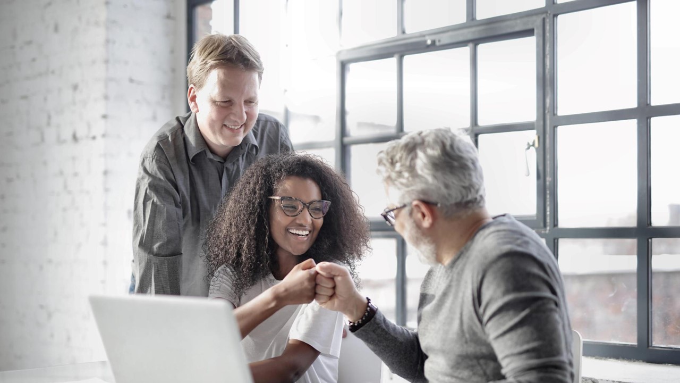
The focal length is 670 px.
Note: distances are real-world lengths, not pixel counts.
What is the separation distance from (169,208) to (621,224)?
5.17 ft

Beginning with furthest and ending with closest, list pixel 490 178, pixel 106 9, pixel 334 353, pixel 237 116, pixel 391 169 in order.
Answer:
pixel 106 9 → pixel 490 178 → pixel 237 116 → pixel 334 353 → pixel 391 169

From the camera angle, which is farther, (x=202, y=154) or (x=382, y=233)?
(x=382, y=233)

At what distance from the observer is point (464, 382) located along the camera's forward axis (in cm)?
129

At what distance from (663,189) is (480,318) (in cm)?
143

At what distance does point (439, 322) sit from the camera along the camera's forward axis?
1.36 meters

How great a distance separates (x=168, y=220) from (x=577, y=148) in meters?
1.51

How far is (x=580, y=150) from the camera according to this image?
252 centimetres

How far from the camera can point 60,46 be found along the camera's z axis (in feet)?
13.2

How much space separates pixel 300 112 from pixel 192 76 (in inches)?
53.4

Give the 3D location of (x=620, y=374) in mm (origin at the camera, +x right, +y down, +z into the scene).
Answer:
(951, 619, 2285)

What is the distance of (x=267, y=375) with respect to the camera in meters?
1.57

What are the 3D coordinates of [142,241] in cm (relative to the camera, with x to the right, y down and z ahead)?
(-60, 15, 204)

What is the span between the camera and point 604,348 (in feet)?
8.02

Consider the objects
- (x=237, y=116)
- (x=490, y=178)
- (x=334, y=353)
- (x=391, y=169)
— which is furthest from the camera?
(x=490, y=178)

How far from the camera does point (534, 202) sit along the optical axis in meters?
2.68

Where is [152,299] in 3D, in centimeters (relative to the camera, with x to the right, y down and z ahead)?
(-29, 17, 104)

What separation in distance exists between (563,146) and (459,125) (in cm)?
50

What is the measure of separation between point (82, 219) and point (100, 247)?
24 centimetres

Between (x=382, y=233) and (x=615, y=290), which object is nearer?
(x=615, y=290)

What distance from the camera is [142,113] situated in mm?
3857

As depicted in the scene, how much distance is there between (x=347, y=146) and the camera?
330 cm
